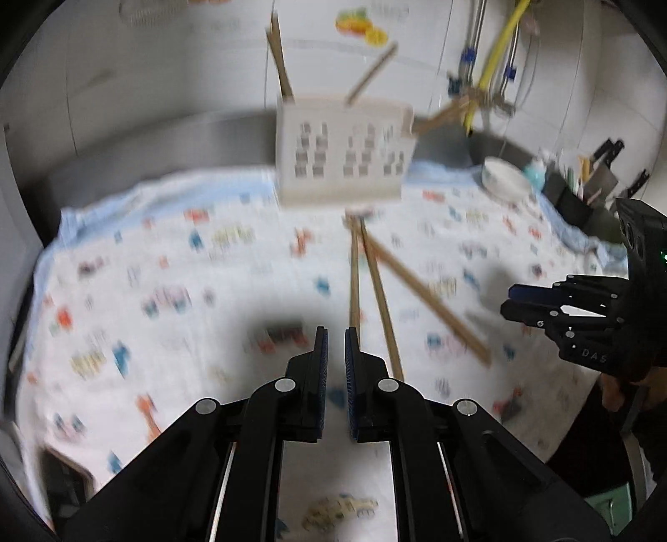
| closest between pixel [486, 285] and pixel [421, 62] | pixel [486, 285] |
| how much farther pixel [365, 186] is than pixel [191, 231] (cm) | 6.5 |
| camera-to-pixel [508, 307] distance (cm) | 17.5 |
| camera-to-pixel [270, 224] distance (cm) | 29.9 |
